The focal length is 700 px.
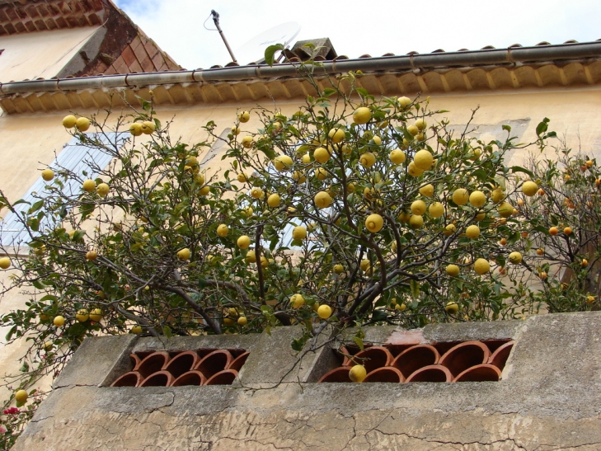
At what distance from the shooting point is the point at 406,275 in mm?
3832

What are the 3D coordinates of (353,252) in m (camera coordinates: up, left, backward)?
(-0.18, -0.35, -4.63)

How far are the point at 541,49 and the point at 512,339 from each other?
585 centimetres

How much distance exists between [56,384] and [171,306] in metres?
0.99

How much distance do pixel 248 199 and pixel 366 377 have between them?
5.76 ft

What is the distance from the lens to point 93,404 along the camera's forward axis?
3731mm

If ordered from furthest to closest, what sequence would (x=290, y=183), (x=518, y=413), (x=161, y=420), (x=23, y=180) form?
(x=23, y=180) → (x=290, y=183) → (x=161, y=420) → (x=518, y=413)

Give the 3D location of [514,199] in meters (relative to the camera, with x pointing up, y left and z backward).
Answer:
(0.26, -2.11, -6.95)

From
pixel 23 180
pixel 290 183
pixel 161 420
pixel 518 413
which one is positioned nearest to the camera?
pixel 518 413

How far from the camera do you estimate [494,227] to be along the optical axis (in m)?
4.42

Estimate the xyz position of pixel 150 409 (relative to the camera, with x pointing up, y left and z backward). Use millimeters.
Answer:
(-912, 744, -3491)

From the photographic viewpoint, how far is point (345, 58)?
9062 mm

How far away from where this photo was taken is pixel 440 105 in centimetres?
873

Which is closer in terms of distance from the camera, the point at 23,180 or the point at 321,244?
the point at 321,244

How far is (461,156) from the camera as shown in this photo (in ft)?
13.8

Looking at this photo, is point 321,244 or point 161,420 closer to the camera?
point 161,420

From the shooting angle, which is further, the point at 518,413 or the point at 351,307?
the point at 351,307

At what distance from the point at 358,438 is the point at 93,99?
9644mm

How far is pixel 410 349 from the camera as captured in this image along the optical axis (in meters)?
3.36

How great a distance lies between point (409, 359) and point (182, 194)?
2.46 m

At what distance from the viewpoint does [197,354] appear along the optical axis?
3.95 meters

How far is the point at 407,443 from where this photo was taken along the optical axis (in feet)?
9.00

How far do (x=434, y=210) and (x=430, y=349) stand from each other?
0.66m
